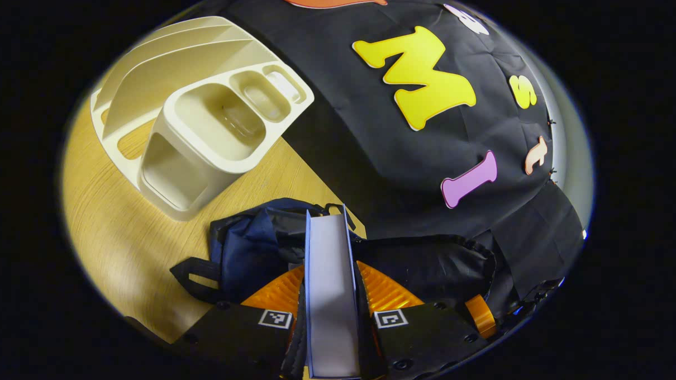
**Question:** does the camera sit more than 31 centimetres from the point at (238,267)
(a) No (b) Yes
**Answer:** (a)

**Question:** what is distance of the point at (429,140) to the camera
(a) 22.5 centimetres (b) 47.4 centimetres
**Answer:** (b)

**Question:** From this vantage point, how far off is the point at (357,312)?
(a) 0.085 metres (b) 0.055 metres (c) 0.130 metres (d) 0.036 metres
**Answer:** (a)

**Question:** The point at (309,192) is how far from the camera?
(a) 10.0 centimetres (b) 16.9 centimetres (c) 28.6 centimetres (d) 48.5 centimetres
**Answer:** (d)

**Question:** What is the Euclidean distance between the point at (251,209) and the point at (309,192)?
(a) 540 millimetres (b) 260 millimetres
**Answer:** (b)

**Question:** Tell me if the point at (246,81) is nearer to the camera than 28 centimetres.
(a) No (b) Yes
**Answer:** (b)

